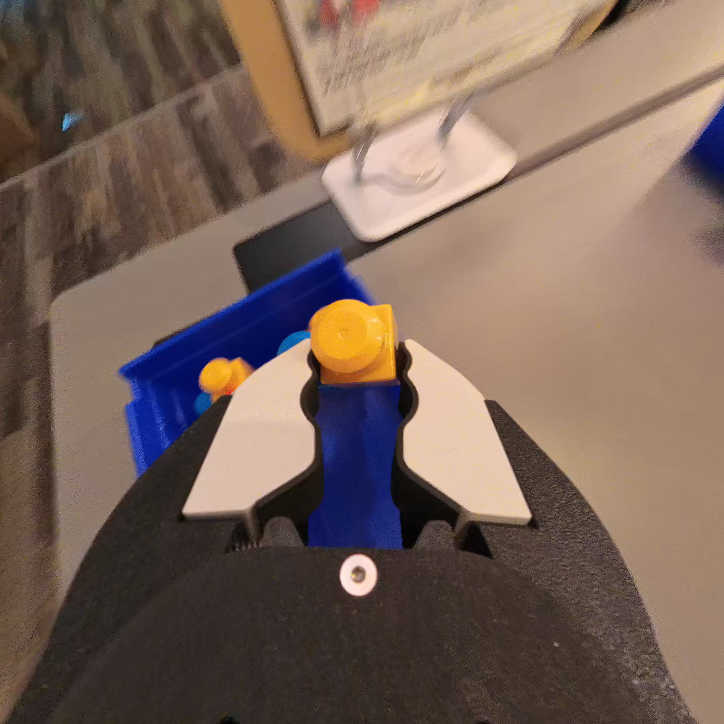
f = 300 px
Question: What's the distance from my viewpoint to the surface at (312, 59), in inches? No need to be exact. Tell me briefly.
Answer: Roughly 9 inches from the viewpoint.

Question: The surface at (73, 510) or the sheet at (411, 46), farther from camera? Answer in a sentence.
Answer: The surface at (73, 510), it's more distant.

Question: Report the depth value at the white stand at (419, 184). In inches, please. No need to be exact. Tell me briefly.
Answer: Estimated at 16 inches.

